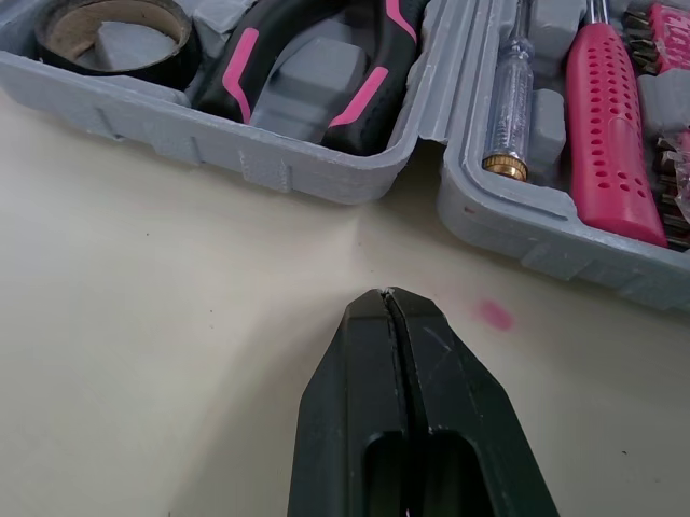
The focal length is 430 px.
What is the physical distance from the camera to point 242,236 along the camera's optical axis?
10.4cm

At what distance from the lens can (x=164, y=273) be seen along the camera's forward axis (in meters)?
0.098

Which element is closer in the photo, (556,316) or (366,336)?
(366,336)

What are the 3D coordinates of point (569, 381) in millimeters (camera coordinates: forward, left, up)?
(95, -49, -27)

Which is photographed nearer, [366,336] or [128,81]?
[366,336]

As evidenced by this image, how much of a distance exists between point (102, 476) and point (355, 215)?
3.08 inches

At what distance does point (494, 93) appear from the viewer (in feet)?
0.394

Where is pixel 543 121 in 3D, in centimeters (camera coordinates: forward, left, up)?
(12.3, -5.6, 4.1)

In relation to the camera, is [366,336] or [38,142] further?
[38,142]

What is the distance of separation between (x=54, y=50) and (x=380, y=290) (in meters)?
0.105

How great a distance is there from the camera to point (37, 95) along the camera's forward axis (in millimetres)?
104

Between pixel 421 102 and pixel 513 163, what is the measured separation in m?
0.028

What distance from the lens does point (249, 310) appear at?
3.79 inches

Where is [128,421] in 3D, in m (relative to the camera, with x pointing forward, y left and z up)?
(0.083, 0.044, -0.032)

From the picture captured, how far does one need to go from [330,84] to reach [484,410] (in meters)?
0.101

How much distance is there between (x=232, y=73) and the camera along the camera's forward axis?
108mm

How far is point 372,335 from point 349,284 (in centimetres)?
2.9

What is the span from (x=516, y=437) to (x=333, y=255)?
5.9cm

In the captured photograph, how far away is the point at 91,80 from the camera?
9.9 cm

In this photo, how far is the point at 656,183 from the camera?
0.120 metres

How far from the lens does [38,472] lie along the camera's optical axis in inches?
3.03
